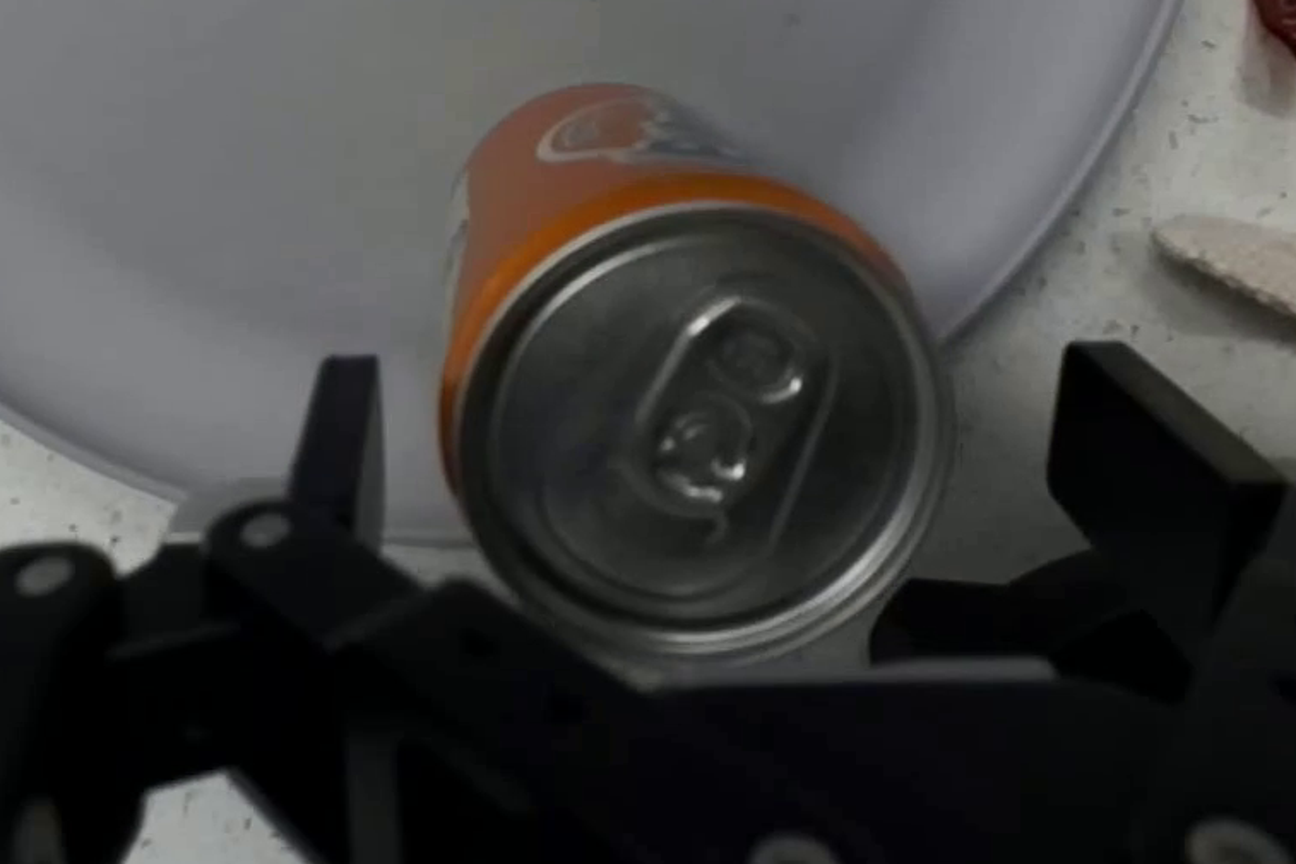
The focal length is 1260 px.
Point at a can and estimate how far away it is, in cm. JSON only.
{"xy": [697, 394], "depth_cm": 13.8}
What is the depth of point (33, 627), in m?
0.10
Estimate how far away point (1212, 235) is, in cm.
22.9
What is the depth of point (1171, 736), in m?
0.08
